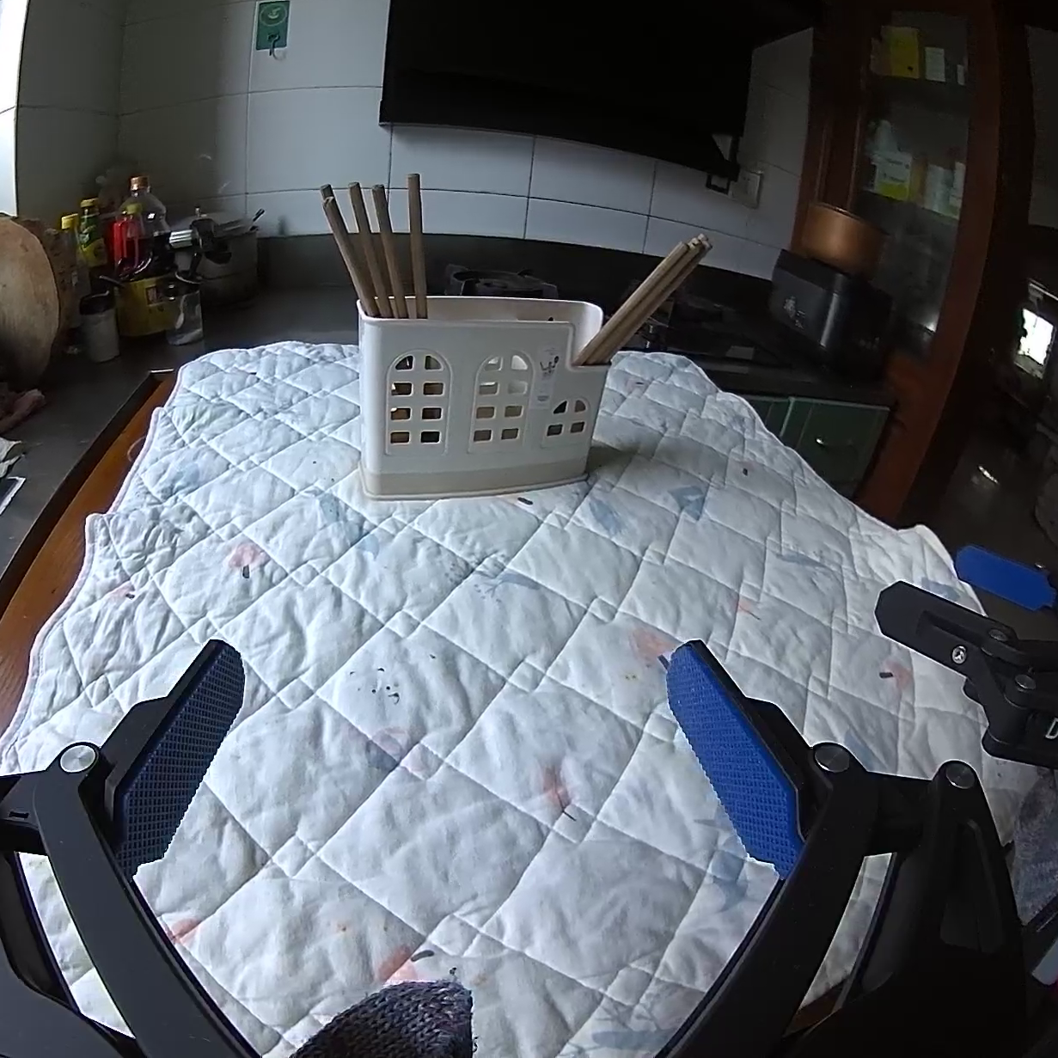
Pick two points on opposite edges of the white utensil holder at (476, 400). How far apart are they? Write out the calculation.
Real size ≈ 15.5 cm
Opposite edges: (482, 297), (486, 493)
Size in pixels = √((486 - 482)² + (493 - 297)²) = 196 px
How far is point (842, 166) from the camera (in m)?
0.963
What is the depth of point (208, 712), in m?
0.091
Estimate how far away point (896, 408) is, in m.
0.957
